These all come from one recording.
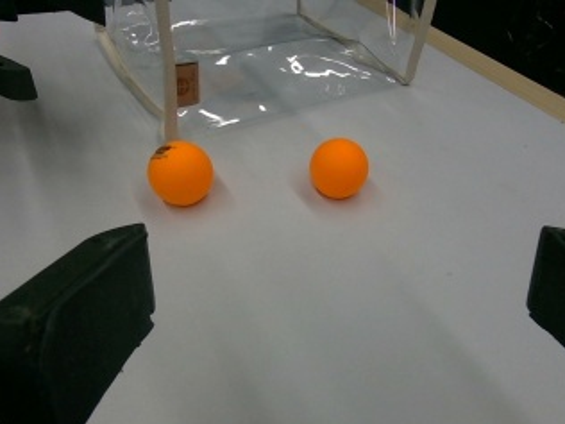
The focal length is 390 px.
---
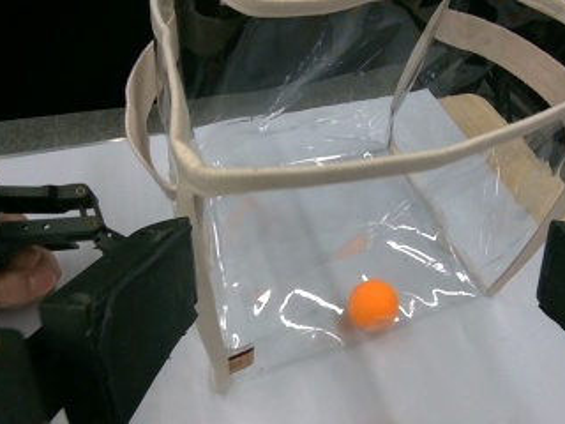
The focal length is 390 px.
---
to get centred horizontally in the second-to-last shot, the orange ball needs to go right.
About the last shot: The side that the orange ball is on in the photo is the right.
